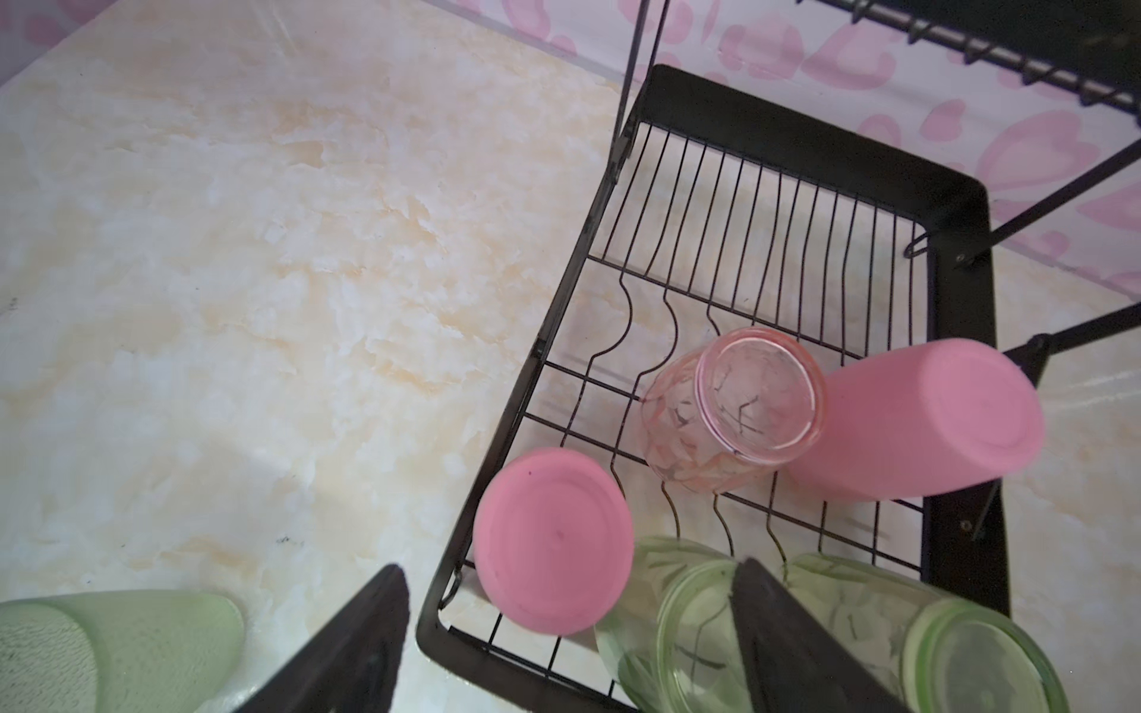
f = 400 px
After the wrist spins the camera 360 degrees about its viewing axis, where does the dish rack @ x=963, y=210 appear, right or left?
right
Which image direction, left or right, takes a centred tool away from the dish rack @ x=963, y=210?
left
